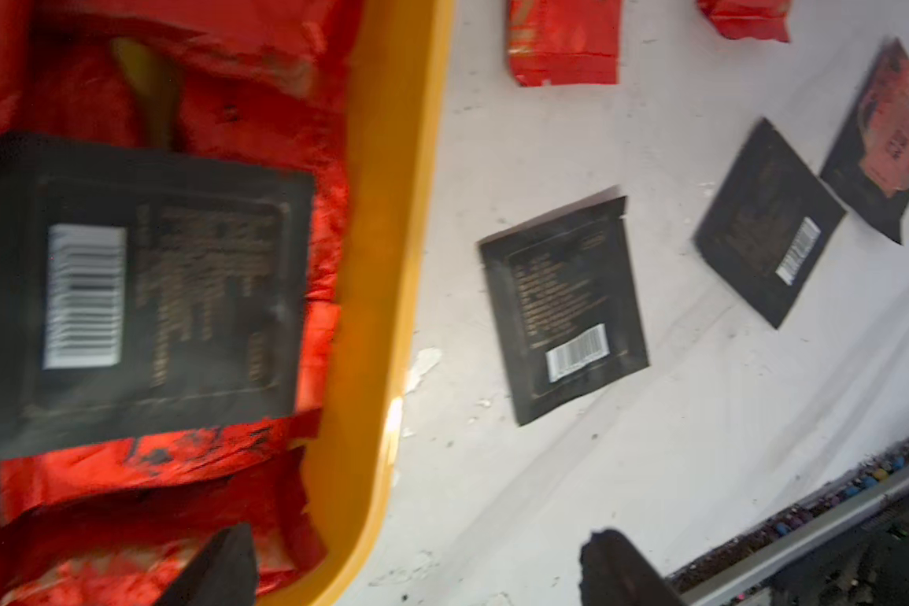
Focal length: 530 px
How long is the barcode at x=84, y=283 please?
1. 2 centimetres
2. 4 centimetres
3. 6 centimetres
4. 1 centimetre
2

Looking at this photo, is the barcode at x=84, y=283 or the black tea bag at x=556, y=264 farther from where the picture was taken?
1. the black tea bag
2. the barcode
1

